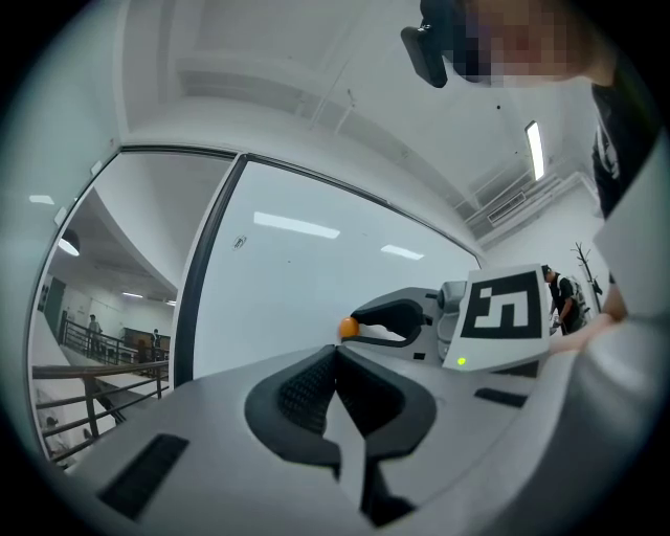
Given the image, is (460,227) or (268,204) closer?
(268,204)

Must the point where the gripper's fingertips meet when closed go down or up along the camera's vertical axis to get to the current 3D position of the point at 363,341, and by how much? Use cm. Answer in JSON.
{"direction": "down", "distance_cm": 2.7}

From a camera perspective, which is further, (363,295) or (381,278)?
(381,278)

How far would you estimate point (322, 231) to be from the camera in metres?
0.265

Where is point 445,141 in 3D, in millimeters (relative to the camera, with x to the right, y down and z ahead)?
(1558, -1788, 1597)

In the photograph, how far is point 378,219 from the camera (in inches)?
14.50

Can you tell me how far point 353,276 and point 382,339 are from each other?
11.9cm

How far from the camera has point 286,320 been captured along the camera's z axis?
17.9 cm

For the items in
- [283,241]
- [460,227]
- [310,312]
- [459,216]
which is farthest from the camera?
[459,216]

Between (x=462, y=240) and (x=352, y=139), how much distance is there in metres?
2.242

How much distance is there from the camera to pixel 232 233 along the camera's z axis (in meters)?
0.189

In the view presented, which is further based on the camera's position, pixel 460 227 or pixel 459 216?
pixel 459 216

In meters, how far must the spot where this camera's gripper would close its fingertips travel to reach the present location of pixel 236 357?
0.121

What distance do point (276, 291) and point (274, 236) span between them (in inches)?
3.27

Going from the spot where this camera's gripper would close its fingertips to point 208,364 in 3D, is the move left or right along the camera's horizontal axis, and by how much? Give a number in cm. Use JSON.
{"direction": "left", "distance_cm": 13.6}

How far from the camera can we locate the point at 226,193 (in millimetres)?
207

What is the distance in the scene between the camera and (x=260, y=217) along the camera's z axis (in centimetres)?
21.9

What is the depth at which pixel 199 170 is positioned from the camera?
696mm

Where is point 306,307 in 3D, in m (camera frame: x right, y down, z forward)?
(-0.037, 0.050, 0.197)

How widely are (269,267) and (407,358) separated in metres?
0.186

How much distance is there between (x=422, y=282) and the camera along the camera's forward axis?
1.137 feet

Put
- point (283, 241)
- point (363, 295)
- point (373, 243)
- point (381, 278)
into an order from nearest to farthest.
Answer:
point (283, 241)
point (363, 295)
point (381, 278)
point (373, 243)

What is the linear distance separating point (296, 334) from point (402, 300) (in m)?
0.132

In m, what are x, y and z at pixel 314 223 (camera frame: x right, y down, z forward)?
(-0.035, -0.077, 0.265)

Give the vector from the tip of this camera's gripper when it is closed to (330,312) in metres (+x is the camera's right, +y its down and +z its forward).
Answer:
(-0.014, 0.007, 0.100)

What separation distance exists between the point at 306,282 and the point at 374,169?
176.6cm

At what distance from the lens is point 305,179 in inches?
12.04
